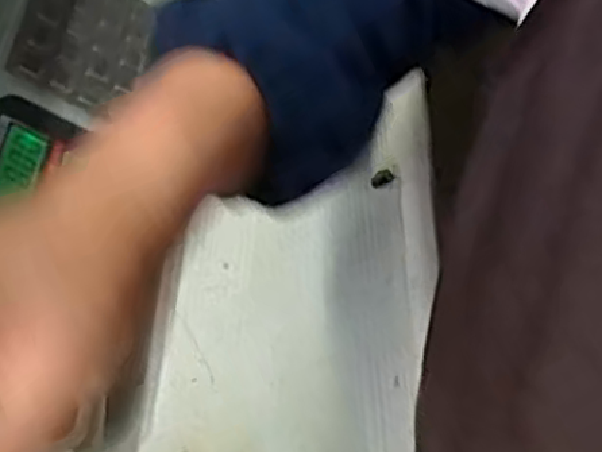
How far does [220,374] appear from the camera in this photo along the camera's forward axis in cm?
44.9

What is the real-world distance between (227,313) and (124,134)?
0.19m

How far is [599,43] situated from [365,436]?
0.895ft

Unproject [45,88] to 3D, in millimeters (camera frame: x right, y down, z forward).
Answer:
(-147, -79, 469)

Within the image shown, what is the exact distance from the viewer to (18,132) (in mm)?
442

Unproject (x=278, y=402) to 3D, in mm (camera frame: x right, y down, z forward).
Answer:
(-12, 91, 449)

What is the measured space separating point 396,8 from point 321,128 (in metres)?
0.07

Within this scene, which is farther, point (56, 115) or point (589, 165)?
point (56, 115)

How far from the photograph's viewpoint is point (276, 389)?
0.45 metres

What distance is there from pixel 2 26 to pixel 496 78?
29.8 centimetres

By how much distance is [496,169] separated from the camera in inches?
11.43

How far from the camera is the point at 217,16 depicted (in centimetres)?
32.1

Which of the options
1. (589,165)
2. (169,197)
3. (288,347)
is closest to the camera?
(589,165)

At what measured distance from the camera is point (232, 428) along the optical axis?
0.44 metres

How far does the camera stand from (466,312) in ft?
0.99

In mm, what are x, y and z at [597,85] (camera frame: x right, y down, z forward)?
(80, -38, 228)

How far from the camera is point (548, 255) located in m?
0.24

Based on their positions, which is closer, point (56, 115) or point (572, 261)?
point (572, 261)

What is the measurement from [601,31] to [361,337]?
26.4cm

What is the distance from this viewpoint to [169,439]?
43.2 cm

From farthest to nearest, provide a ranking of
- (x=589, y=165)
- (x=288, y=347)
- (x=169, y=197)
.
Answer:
(x=288, y=347)
(x=169, y=197)
(x=589, y=165)

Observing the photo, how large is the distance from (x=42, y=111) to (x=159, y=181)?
215 mm
